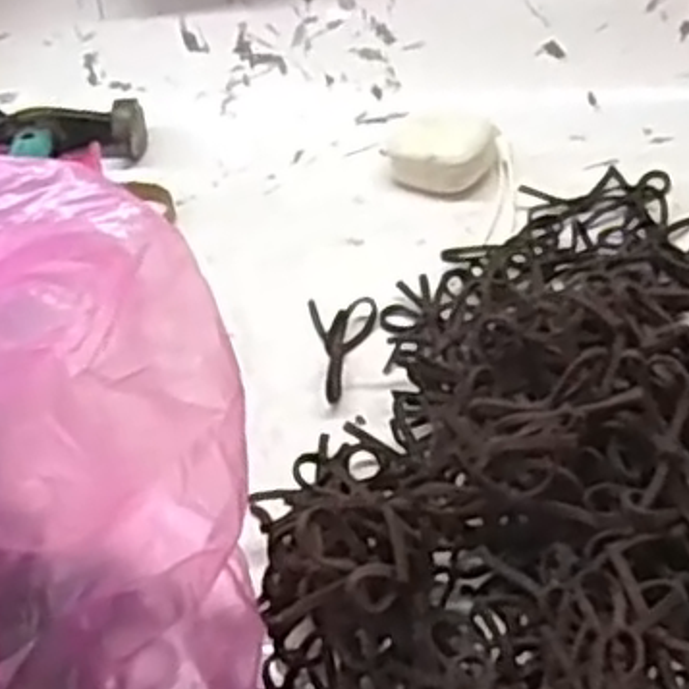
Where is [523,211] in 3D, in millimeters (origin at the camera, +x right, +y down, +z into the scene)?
(103, -77, 612)

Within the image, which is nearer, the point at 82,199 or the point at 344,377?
the point at 82,199

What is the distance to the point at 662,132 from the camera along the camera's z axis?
664 mm

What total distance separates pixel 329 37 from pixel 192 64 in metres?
0.09

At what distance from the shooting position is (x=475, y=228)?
60.7 centimetres

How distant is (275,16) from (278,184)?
12.4 cm

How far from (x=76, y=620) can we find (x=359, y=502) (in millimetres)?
110

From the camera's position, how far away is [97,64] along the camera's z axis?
0.70 m

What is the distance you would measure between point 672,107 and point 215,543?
44.6 centimetres

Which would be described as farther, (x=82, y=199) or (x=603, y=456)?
(x=603, y=456)

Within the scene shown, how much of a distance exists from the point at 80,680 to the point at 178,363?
0.13 meters

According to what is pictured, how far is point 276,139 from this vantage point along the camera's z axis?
26.89 inches

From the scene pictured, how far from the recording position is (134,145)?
2.193 ft

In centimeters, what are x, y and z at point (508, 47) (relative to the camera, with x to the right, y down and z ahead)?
(10.6, -19.3, 68.7)

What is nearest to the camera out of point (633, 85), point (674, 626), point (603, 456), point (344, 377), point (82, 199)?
point (82, 199)

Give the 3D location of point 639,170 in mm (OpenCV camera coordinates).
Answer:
(178, -105, 636)

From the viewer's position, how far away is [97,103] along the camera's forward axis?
0.71 metres

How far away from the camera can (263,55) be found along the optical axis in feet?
2.29

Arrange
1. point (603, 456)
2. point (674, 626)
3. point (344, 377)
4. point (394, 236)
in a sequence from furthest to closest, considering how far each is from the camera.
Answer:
point (394, 236), point (344, 377), point (603, 456), point (674, 626)

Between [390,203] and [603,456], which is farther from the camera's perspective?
[390,203]

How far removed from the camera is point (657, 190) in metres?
0.61

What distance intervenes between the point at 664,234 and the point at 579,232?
4.8 cm

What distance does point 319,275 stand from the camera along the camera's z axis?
0.59 meters
